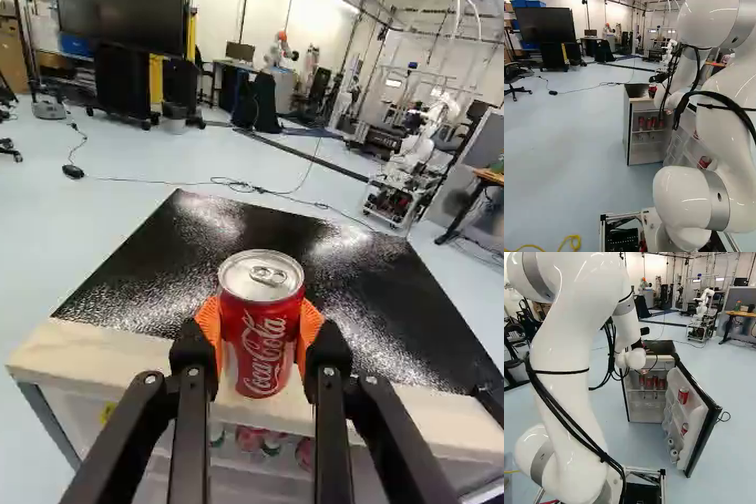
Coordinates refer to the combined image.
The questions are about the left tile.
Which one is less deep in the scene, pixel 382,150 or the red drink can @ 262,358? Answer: That would be the red drink can @ 262,358.
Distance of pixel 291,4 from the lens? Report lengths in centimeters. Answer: 601.6 centimeters or so.
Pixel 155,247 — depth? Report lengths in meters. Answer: Estimated at 0.363 meters.
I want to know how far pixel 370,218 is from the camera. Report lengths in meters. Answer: Around 2.819 meters.
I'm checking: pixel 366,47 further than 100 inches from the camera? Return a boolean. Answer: True
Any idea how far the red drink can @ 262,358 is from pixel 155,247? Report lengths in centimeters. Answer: Best guess: 24.0 centimeters.
